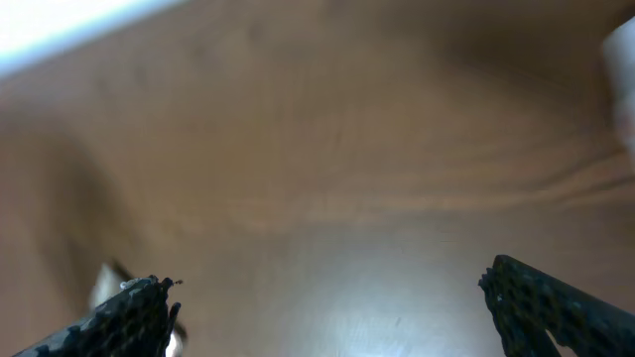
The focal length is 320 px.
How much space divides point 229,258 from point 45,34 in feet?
1.771

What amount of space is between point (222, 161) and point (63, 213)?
1.023 feet

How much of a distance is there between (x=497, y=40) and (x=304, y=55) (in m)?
0.199

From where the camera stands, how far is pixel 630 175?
257mm

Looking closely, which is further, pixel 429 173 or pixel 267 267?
pixel 267 267

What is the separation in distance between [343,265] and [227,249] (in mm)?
145

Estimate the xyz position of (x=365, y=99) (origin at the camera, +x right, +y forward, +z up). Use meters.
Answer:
(0.054, 0.342, 0.082)

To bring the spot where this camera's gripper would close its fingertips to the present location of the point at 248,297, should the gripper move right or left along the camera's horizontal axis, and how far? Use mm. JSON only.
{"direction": "left", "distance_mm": 76}

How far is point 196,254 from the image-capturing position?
15.92 inches

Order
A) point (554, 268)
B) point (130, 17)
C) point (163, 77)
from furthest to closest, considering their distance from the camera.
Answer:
point (130, 17) > point (163, 77) > point (554, 268)

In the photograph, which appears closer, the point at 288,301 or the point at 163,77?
the point at 288,301

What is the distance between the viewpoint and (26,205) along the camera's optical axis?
0.540 meters

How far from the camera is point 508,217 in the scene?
0.936ft

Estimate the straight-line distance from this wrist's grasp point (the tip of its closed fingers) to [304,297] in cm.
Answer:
27.1

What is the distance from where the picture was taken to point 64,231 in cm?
49.9

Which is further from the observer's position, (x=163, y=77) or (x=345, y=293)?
(x=163, y=77)

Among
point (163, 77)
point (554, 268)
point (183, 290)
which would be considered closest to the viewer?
point (554, 268)

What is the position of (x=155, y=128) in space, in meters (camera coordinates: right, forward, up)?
(-0.222, 0.448, 0.068)

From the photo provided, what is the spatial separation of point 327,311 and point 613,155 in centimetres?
29.1

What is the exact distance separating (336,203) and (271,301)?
0.442 ft

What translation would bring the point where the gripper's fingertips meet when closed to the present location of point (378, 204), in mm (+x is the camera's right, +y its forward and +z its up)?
(65, 233, 7)

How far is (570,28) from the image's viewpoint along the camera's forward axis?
281 millimetres

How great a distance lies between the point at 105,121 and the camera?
487 millimetres

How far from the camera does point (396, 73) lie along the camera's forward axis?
1.091 feet

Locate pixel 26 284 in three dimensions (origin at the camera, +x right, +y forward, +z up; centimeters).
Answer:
(-47.2, 52.3, -17.6)

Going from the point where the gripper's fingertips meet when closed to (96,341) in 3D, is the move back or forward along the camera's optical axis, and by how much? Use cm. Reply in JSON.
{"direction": "back", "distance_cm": 2.8}

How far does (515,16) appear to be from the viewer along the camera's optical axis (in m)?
0.297
